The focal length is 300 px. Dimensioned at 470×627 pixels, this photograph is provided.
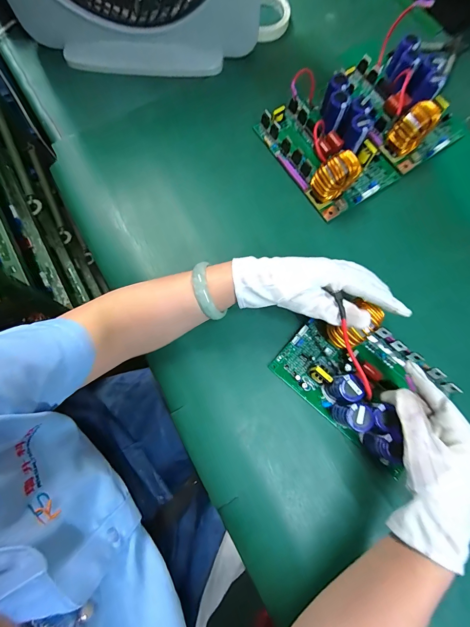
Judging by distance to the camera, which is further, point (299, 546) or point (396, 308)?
point (299, 546)

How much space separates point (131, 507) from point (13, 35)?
0.744 metres

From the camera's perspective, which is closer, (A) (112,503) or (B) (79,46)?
(A) (112,503)

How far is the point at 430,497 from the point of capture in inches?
10.39

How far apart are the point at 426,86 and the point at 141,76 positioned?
1.458 ft

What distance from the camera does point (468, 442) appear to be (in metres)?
0.270

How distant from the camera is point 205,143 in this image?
0.497 meters

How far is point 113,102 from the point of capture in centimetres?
48.1

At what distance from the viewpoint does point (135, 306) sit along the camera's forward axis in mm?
336

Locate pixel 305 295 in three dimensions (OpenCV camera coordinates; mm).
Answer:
(73, -18, 311)

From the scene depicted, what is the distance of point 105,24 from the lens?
465 millimetres

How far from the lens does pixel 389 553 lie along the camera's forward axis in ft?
0.967

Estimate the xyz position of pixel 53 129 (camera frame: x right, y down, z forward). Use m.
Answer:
(-0.281, -0.284, 0.469)

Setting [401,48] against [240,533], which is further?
[401,48]

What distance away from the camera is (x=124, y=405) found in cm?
47.7

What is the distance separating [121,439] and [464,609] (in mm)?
466

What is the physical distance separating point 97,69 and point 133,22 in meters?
0.092

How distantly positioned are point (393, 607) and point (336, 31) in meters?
0.807

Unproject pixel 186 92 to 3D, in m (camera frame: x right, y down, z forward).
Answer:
(-0.079, -0.360, 0.493)

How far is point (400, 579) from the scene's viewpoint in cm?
27.2

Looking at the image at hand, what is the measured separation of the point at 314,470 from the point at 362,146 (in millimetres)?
445

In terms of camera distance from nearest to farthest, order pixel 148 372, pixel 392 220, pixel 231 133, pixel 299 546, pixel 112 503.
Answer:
1. pixel 112 503
2. pixel 299 546
3. pixel 392 220
4. pixel 231 133
5. pixel 148 372

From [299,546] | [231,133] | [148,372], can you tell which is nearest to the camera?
[299,546]
